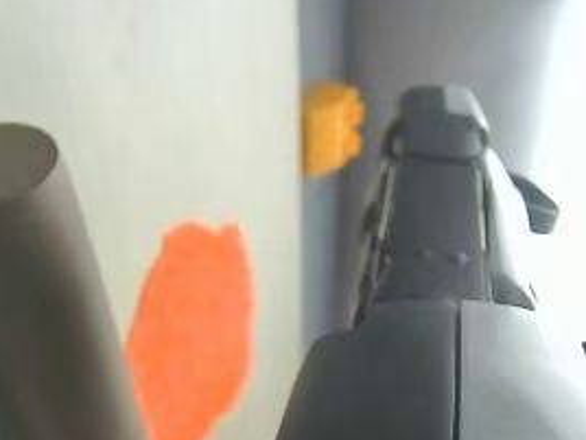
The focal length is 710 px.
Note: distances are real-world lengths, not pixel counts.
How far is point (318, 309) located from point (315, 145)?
4.56 inches

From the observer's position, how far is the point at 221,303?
0.275m

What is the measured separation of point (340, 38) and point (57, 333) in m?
0.269

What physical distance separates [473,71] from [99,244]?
24.7 cm

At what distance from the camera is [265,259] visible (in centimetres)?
31.1

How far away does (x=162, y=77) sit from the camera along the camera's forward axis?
0.207 metres

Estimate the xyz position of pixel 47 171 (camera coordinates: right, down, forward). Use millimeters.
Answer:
(-40, -7, 123)

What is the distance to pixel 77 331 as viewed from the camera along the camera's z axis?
140mm

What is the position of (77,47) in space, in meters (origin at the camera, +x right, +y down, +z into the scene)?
(-0.048, -0.037, 0.170)

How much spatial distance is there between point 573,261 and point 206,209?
0.277 m

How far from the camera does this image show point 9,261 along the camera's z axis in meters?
0.124

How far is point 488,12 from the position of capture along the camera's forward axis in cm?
35.6

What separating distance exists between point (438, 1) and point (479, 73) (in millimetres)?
41

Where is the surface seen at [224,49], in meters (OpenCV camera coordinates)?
(-0.021, -0.052, 0.238)

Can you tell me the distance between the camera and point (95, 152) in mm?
182

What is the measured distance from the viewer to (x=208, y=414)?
0.283 metres

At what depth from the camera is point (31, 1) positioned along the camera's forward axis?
154mm
